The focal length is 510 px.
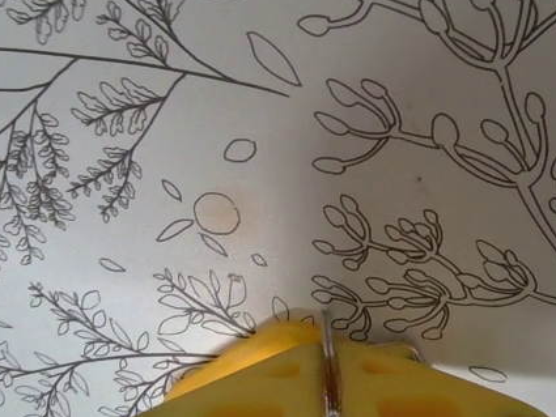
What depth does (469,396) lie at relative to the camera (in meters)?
0.069

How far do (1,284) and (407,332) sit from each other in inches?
3.51

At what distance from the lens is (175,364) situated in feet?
0.379

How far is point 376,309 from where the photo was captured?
0.313ft

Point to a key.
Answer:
(327, 379)

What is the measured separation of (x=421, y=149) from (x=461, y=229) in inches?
0.61

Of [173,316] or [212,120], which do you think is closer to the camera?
[212,120]

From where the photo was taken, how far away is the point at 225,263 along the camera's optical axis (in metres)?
0.101

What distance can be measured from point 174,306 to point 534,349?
0.230 feet

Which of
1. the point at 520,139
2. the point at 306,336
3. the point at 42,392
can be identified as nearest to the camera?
the point at 520,139

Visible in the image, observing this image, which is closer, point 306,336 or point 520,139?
point 520,139

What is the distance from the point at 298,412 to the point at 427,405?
0.061 feet

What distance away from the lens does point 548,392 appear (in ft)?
0.303

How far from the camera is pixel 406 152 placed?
8.1cm

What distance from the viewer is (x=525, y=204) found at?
79 mm

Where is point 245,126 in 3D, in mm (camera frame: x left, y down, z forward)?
(5, -14, 87)

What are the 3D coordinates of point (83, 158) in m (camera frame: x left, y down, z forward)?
(0.037, -0.010, 0.100)

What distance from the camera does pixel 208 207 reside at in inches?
3.79
